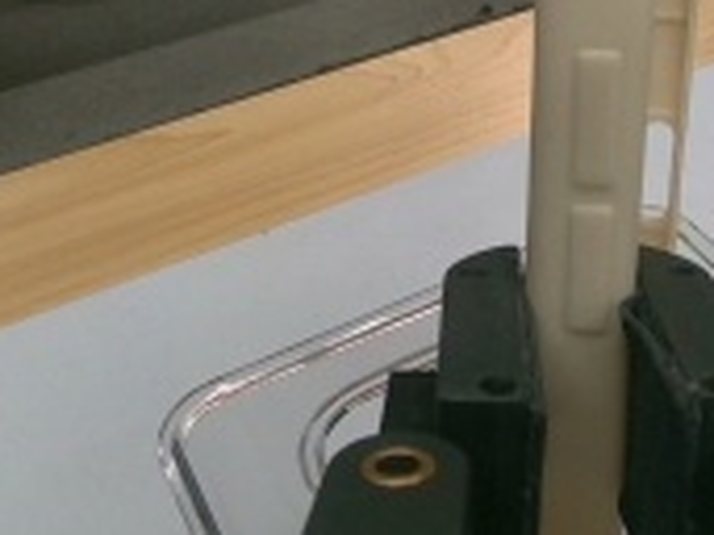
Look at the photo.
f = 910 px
Question: What's the length of the vector from the surface at (x=415, y=486) to the tray at (x=281, y=399)?
Answer: 6.7 inches.

Question: Depth reading at the tray at (x=281, y=399)?
Answer: 9.4 inches.

Question: How far is the surface at (x=48, y=374) located from the surface at (x=6, y=386)?
Answer: 0.4 inches.

Question: Please give distance of the surface at (x=361, y=328) from the surface at (x=674, y=428).
Answer: 7.0 inches.

Question: What's the depth of the surface at (x=411, y=148) in this frame?
Answer: 13.1 inches.

